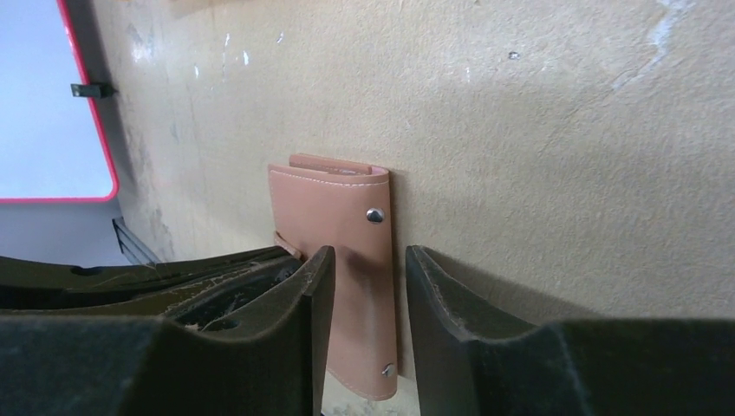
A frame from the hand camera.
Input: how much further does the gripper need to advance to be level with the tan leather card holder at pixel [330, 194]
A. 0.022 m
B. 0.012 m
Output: A
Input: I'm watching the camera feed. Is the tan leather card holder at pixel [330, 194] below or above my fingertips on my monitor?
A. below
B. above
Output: B
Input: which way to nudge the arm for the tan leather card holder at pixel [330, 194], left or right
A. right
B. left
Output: B
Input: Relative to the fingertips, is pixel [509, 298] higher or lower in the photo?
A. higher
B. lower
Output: B
